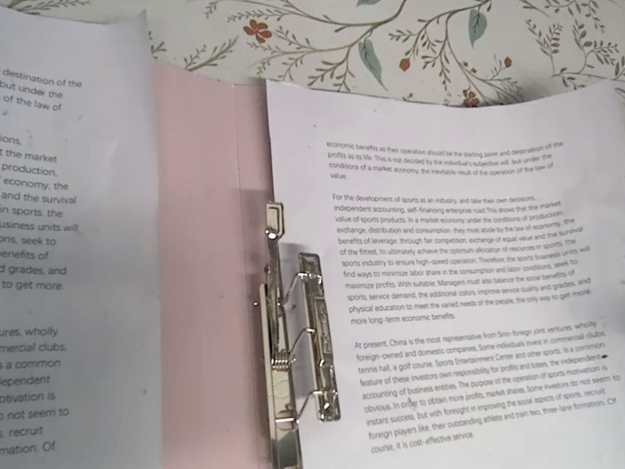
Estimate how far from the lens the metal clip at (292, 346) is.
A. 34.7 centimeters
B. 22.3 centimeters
B. 22.3 centimeters
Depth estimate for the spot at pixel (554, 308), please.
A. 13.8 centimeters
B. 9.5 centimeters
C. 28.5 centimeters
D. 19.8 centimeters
C. 28.5 centimeters
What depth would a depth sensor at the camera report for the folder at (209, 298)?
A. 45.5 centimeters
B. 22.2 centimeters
B. 22.2 centimeters
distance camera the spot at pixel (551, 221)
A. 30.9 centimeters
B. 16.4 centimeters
A. 30.9 centimeters
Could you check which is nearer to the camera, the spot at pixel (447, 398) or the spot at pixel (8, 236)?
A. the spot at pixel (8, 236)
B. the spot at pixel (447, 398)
A. the spot at pixel (8, 236)
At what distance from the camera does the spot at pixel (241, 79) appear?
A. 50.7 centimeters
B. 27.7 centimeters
B. 27.7 centimeters
